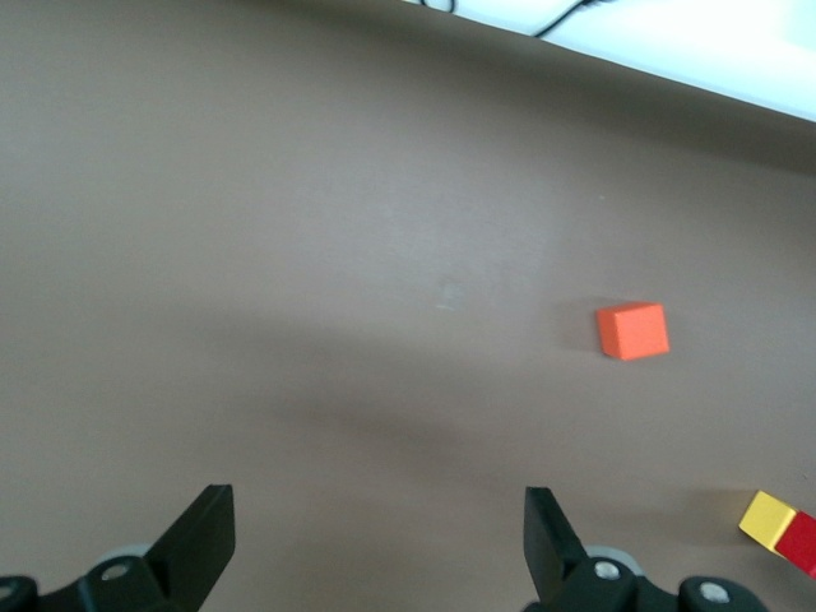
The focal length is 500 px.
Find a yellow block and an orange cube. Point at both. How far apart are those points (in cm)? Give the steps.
Yellow block: at (769, 517), depth: about 53.2 cm
Orange cube: at (633, 328), depth: about 49.6 cm
Difference in the image plane: about 26.5 cm
Depth difference = 53.2 - 49.6 = 3.6 cm
Total distance = sqrt(difference in the image plane^2 + depth difference^2) = sqrt(26.5^2 + 3.6^2) = 26.7 cm
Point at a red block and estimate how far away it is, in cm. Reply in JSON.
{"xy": [792, 541], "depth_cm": 49.7}
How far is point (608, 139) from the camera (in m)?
0.528
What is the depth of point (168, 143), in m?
0.515
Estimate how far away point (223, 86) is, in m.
0.513
